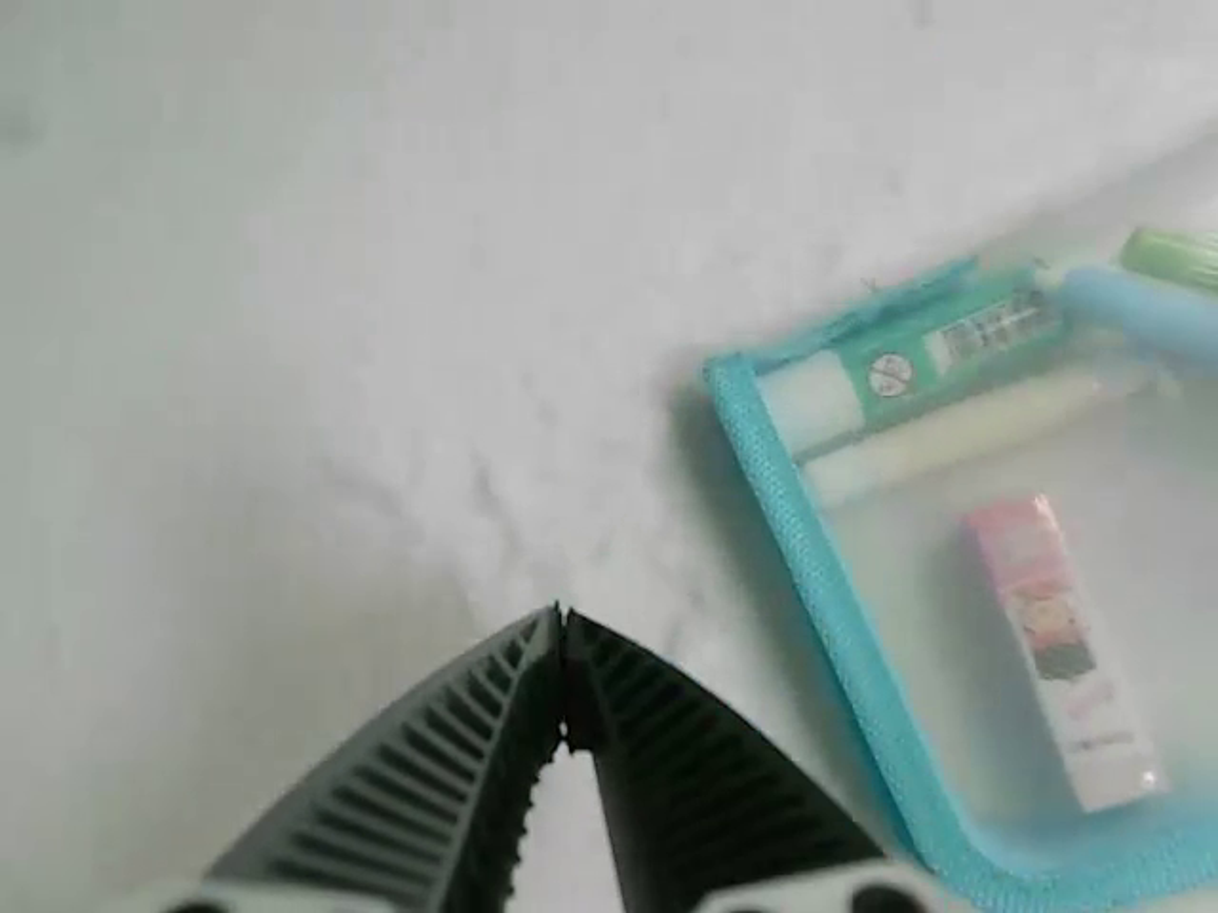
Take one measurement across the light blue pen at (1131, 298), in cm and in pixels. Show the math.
Physical size ≈ 1.2 cm
Opposite edges: (1123, 329), (1138, 276)
Size in the image = √((1138 - 1123)² + (329 - 276)²) = 55 px
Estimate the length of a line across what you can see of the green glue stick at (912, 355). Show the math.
Physical size ≈ 2.2 cm
Opposite edges: (896, 316), (933, 407)
Size in the image = √((933 - 896)² + (407 - 316)²) = 98 px
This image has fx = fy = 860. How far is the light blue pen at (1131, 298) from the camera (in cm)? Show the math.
Distance from the camera = focal length · physical size / size in the image = 860 · 1.2 / 55 = 18.8 cm
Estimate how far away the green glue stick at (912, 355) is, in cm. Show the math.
Distance from the camera = focal length · physical size / size in the image = 860 · 2.2 / 98 = 19.3 cm
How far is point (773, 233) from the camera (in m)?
0.209
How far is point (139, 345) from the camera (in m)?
0.255
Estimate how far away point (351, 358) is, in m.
0.233
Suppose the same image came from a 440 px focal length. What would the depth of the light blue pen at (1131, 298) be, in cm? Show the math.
Distance from the camera = focal length · physical size / size in the image = 440 · 1.2 / 55 = 9.6 cm
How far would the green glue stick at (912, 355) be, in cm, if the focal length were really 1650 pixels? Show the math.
Distance from the camera = focal length · physical size / size in the image = 1650 · 2.2 / 98 = 37.0 cm
